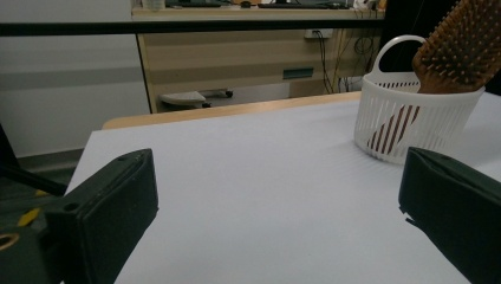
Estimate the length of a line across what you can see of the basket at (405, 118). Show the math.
True size ≈ 13.0 cm
Opposite edges: (364, 76), (458, 135)
Apparent size = sqrt((458 - 364)^2 + (135 - 76)^2) = 111 px
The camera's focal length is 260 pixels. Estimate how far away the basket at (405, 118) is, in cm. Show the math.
Distance from the camera = focal length * true size / apparent size = 260 * 13.0 / 111 = 30.5 cm
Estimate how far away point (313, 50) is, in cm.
155.9
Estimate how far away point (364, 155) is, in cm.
34.1
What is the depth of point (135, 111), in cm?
135.5
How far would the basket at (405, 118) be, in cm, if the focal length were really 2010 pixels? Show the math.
Distance from the camera = focal length * true size / apparent size = 2010 * 13.0 / 111 = 235.4 cm
